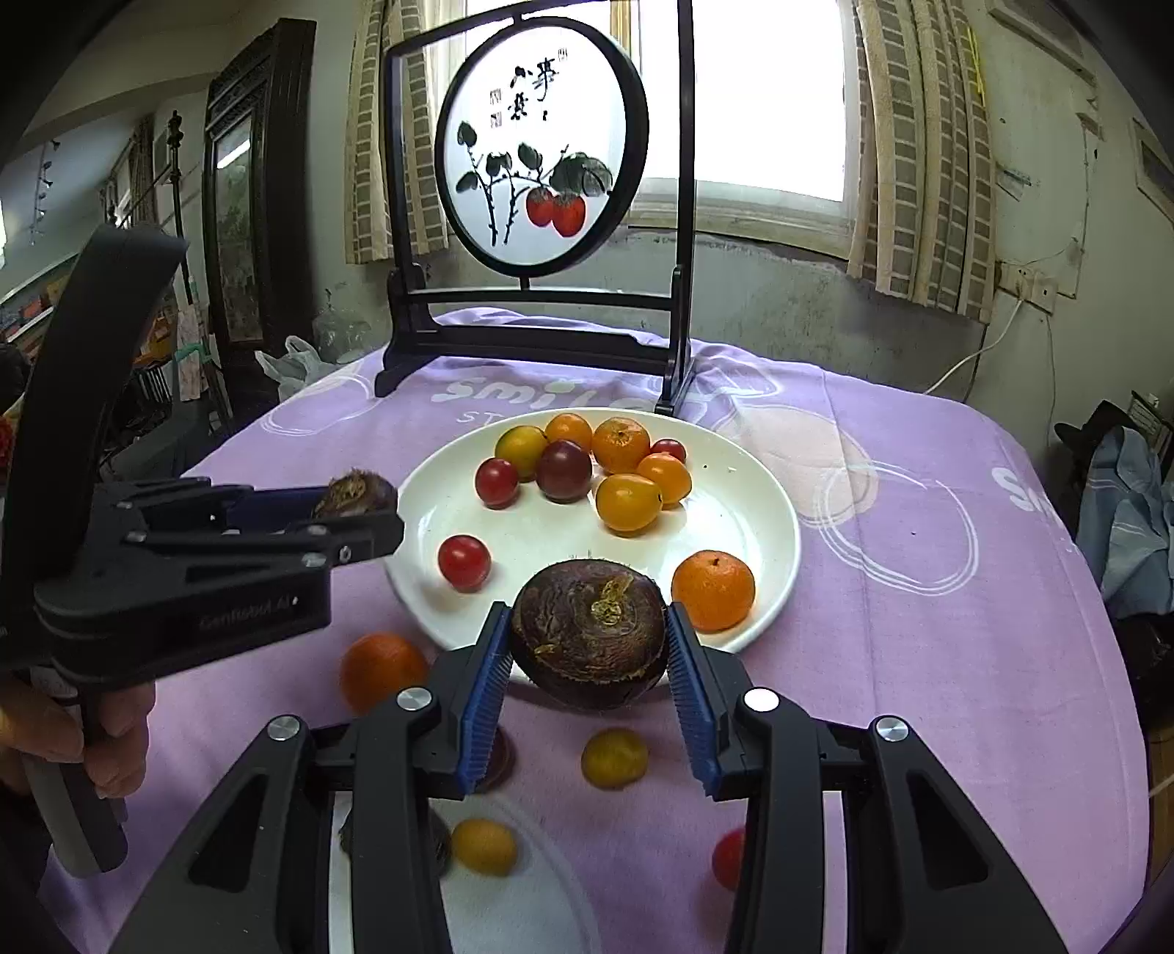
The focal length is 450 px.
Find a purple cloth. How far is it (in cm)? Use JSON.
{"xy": [943, 604], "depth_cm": 22.3}
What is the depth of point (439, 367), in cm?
54.9
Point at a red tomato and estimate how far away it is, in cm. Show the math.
Pixel: (462, 558)
Edges: (444, 541), (484, 581)
Apparent span = sqrt((484 - 444)**2 + (581 - 541)**2) = 57 px
True span ~ 3.2 cm
Depth = focal length * true span / apparent span = 450 * 3.2 / 57 = 25.3 cm
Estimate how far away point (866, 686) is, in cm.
19.4
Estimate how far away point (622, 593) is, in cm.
11.5
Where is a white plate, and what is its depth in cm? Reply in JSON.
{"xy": [739, 511], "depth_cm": 30.0}
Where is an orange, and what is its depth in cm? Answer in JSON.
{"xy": [381, 664], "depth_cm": 17.5}
